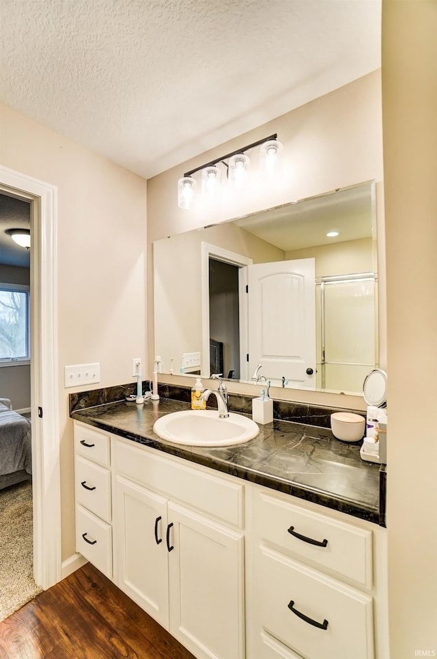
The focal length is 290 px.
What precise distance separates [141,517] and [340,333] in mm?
1201

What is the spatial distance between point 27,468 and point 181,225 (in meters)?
2.33

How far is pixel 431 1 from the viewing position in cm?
43

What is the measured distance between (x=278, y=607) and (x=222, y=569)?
8.0 inches

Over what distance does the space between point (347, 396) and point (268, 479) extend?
23.5 inches

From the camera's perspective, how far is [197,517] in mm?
1095

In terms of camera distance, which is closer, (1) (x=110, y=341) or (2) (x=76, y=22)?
(2) (x=76, y=22)

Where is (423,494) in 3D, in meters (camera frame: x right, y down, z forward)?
(0.31, 0.25, 0.45)

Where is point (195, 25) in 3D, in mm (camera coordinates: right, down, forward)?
(-82, -1084, 1050)

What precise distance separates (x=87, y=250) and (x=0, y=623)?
1867 mm

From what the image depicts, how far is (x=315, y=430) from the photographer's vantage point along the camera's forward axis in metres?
1.32

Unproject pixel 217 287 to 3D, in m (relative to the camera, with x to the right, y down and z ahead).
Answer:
(-0.01, -0.25, 1.76)

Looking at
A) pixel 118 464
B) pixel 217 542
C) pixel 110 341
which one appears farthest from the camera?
pixel 110 341

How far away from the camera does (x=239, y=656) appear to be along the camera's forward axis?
100cm

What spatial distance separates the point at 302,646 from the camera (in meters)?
0.88

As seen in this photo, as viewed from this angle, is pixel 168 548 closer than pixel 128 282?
Yes

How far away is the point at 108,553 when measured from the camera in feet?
4.78

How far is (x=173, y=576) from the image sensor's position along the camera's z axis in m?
1.18

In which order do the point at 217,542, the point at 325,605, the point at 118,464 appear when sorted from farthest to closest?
1. the point at 118,464
2. the point at 217,542
3. the point at 325,605

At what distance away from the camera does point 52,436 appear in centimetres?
157

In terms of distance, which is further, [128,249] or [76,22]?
[128,249]

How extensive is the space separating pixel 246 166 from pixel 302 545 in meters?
1.64

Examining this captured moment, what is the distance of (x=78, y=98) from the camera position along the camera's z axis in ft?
4.51
